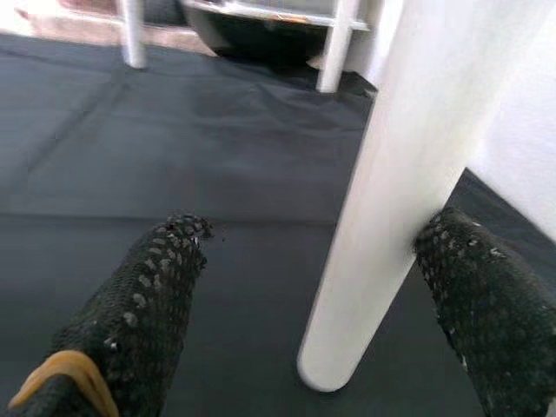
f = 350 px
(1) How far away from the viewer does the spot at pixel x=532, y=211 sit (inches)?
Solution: 14.1 inches.
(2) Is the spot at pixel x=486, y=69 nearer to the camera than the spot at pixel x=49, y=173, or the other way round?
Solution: The spot at pixel x=486, y=69.
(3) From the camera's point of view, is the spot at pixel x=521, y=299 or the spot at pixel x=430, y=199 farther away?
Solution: The spot at pixel x=430, y=199.
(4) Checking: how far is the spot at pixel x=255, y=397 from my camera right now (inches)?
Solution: 7.0 inches.
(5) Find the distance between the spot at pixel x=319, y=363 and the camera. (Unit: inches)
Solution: 6.3 inches.
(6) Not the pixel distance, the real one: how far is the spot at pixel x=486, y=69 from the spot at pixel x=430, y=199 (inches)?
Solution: 1.3 inches.
